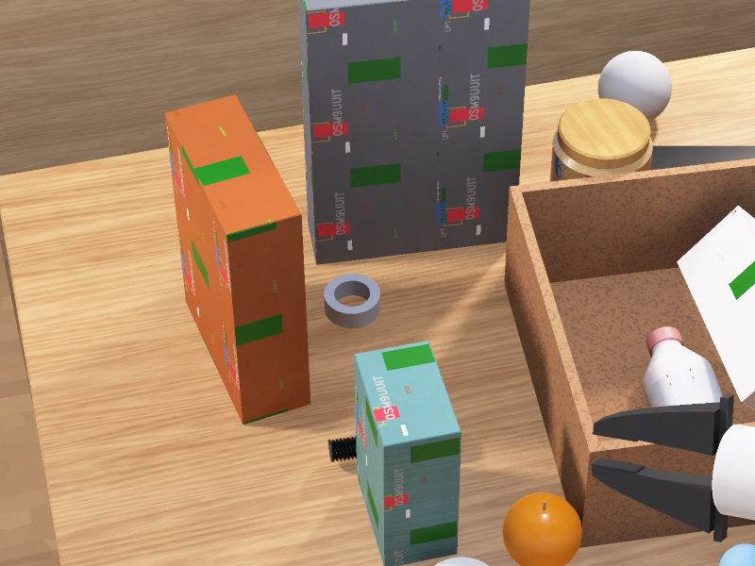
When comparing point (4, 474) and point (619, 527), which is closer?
point (619, 527)

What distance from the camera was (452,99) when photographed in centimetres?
169.8

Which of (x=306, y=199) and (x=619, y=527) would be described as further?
(x=306, y=199)

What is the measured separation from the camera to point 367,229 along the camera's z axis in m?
1.792

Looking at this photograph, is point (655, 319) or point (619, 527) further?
point (655, 319)

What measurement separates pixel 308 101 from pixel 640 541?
0.461 meters

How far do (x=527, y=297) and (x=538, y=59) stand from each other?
1.870ft

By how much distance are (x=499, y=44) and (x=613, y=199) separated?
177mm

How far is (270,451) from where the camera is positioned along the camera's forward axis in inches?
65.39

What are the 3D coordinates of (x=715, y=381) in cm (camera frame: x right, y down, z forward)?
(28.0, 8.2, 164.2)

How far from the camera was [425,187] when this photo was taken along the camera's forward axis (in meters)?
1.766

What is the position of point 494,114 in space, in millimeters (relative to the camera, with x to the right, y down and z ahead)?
(102, -146, 1718)

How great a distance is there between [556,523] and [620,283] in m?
0.325

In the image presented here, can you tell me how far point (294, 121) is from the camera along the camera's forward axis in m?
2.169

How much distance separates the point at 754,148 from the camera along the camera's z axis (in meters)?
1.909

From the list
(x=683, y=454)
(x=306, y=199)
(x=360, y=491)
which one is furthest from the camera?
(x=306, y=199)

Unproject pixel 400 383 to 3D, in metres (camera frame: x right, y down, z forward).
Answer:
(0.018, 0.077, 1.510)

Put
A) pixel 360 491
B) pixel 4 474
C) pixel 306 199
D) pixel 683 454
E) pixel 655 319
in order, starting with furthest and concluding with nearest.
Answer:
pixel 4 474 → pixel 306 199 → pixel 655 319 → pixel 360 491 → pixel 683 454

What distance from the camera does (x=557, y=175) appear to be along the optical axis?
5.775 feet

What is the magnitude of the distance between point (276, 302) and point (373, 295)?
0.184m

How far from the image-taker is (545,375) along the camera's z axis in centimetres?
164.5

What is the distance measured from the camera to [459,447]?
1.489 meters

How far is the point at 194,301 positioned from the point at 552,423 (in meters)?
0.334
